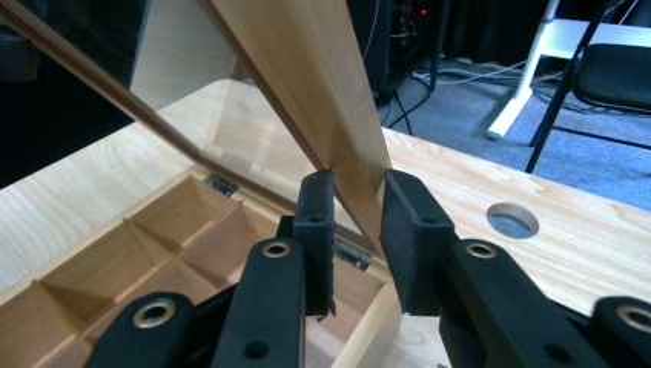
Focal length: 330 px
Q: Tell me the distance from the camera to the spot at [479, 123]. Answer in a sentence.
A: Measured from the camera, the spot at [479, 123] is 152.9 cm away.
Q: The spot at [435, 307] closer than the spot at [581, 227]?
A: Yes.
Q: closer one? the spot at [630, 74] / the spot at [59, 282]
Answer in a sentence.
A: Of the spot at [630, 74] and the spot at [59, 282], the lower depth value goes to the spot at [59, 282].
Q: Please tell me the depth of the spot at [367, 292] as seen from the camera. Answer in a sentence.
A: From where the picture was taken, the spot at [367, 292] is about 24.2 cm away.
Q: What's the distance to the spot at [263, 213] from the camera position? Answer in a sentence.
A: From the look of it, the spot at [263, 213] is 27.2 cm from the camera.
